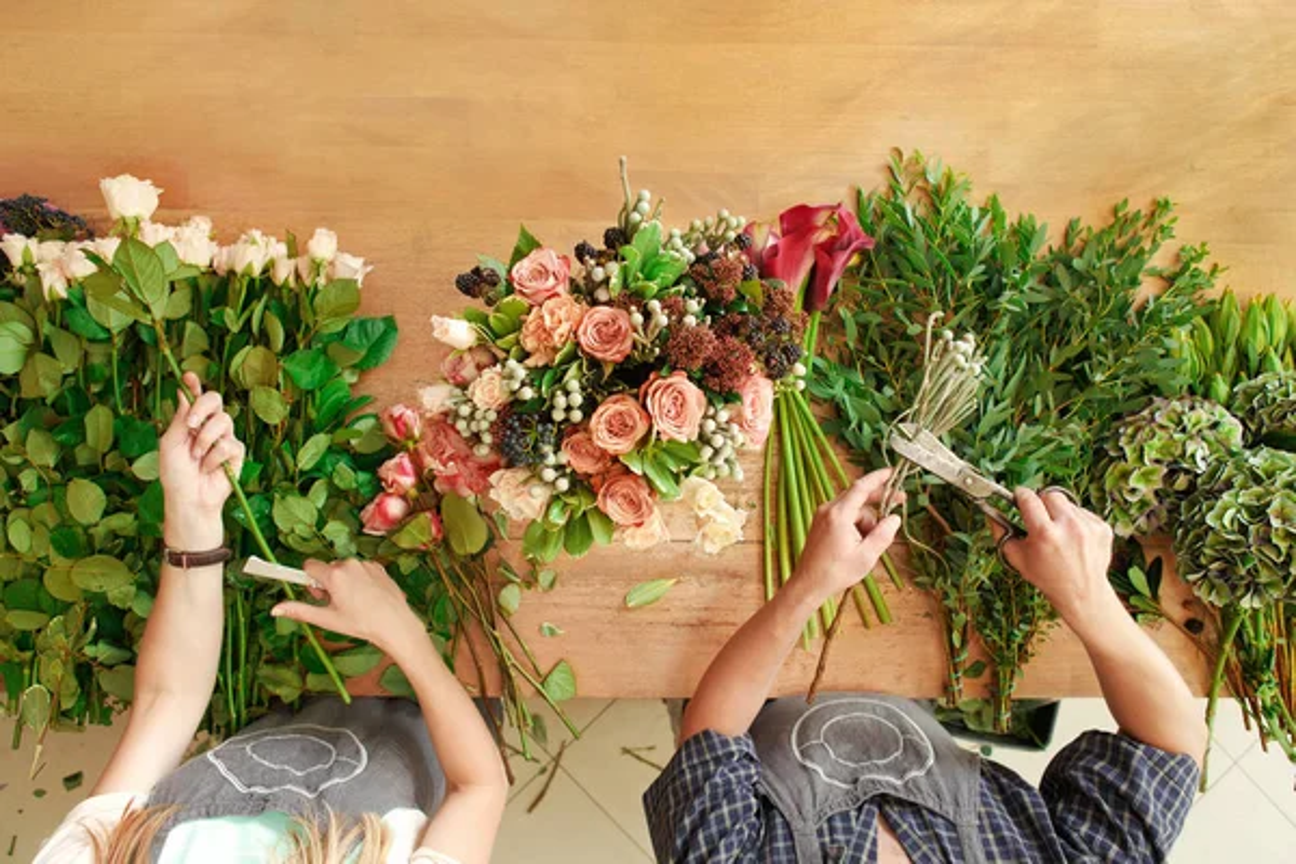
The physical width of the bunch of greenery located at [1031, 370] comes out to 17.1 inches.
The floral bouquet is roughly 17.8 inches across.
The length of the scissors is about 7.1 inches.
Measured point to point, the bunch of greenery located at [1031, 370] and the floral bouquet located at [603, 385] are 22.5 inches apart.
Looking through the camera, the bunch of greenery located at [1031, 370] is about 50.9 inches away.
When the floral bouquet and the gray apron located at [312, 765] are compared by camera distance, the farther is the gray apron.
The z-distance from the camera to the scissors is 45.7 inches.
